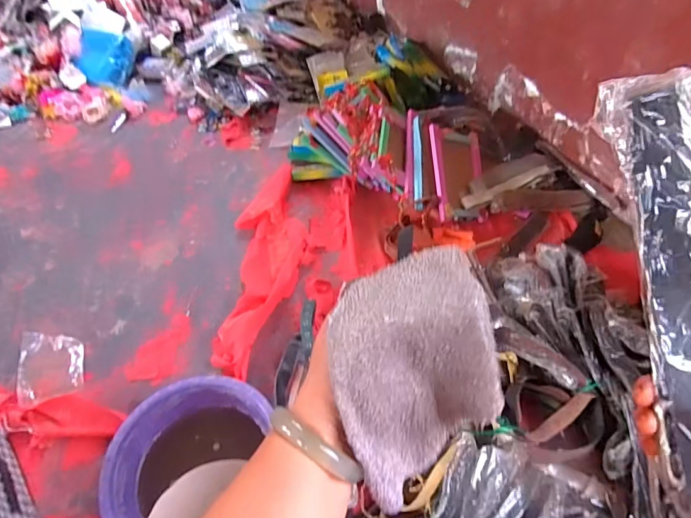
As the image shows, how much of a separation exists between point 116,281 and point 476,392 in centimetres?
103.3

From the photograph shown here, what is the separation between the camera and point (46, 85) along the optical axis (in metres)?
1.559

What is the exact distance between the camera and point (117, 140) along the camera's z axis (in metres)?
1.441

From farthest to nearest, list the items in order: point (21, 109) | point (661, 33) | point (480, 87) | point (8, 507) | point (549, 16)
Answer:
point (21, 109)
point (480, 87)
point (549, 16)
point (661, 33)
point (8, 507)

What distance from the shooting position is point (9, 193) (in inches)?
52.04

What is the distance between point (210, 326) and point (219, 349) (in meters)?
0.109

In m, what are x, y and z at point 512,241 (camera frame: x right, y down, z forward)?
(0.387, -0.037, 1.056)

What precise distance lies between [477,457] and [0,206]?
1396 mm

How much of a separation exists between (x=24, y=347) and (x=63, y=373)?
0.365 ft

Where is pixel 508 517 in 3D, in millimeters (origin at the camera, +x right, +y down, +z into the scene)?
(239, 379, 635)

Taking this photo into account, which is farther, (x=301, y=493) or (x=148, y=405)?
(x=148, y=405)

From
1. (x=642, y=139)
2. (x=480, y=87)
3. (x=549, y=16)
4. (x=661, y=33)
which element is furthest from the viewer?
(x=480, y=87)

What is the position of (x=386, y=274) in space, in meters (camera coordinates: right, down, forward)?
(0.028, 0.012, 0.311)

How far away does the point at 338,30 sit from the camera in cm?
163.8

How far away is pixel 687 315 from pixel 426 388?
0.567ft

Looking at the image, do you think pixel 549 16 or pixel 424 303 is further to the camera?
pixel 549 16

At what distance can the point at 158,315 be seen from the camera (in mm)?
1029

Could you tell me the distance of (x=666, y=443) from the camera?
0.914ft

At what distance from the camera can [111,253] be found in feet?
3.748

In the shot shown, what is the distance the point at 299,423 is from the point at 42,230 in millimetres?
1211

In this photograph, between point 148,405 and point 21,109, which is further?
point 21,109

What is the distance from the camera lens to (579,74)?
1.070 metres

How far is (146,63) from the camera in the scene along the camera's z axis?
163.3 centimetres
